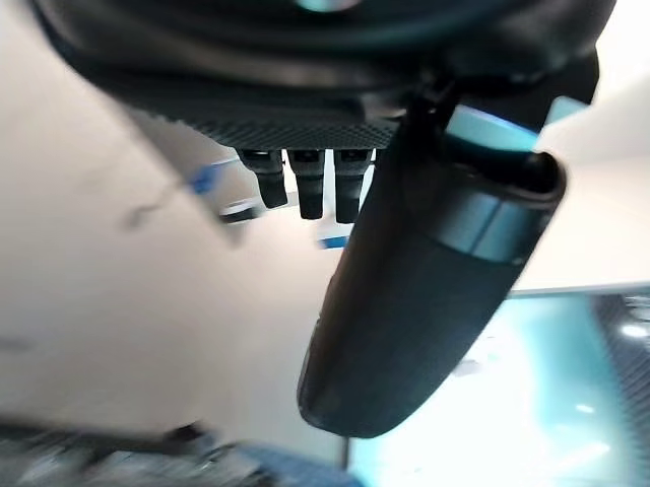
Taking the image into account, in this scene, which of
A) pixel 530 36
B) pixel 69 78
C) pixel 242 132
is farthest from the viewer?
pixel 69 78

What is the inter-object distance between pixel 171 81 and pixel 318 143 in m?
0.03

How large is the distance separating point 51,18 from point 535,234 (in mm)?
81

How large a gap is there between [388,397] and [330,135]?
59mm

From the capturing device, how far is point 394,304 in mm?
56

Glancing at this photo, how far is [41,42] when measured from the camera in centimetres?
58.0

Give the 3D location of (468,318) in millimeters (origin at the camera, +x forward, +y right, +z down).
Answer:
(56, 23, 12)

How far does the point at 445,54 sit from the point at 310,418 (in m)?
0.08

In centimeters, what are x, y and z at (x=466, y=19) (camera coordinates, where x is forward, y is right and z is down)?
(4.2, 1.7, -3.1)

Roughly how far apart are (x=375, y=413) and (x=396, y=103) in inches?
2.57

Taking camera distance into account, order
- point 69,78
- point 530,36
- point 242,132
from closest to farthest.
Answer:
1. point 530,36
2. point 242,132
3. point 69,78

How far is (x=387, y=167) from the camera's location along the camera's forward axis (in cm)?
5.6

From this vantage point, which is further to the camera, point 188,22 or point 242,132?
point 242,132

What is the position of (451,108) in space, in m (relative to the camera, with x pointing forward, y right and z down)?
(0.050, 0.018, -0.023)

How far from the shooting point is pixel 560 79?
48mm

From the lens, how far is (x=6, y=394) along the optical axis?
0.50 metres

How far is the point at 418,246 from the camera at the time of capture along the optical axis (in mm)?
51

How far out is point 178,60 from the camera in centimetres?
4.7

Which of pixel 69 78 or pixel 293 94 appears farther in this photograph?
pixel 69 78

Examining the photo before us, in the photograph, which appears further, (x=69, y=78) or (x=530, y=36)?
(x=69, y=78)

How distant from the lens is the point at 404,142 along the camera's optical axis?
0.176 ft

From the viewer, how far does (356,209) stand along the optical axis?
0.526 feet
